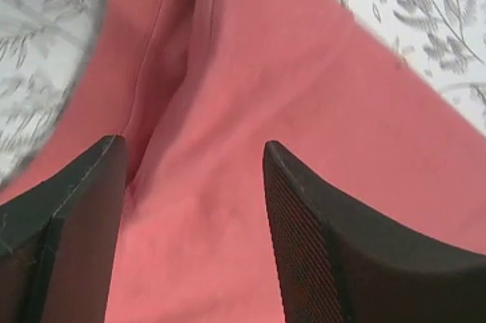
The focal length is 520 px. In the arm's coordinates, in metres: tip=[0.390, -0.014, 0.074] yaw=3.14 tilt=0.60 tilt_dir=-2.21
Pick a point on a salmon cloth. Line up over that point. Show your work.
Salmon cloth: at (227, 53)
Where the gripper would land: (134, 81)
Error right in the image ≈ 0.033 m
Error up in the image ≈ 0.010 m
Image right, in the arm's axes = (cos(yaw), sin(yaw)) = (cos(3.14), sin(3.14)) = (-1.000, 0.002)
Image up, in the arm's axes = (-sin(yaw), cos(yaw)) = (-0.002, -1.000)
Move = error right × image right + error up × image up = 0.033 × (-1.000, 0.002) + 0.010 × (-0.002, -1.000) = (-0.033, -0.010) m
New position = tip + move = (0.390, -0.014) + (-0.033, -0.010) = (0.357, -0.024) m
Distance to move = √((-0.033)² + (-0.010)²) = 0.034 m
Already lined up (within 0.02 m)? 0.034 ≥ 0.02, so no
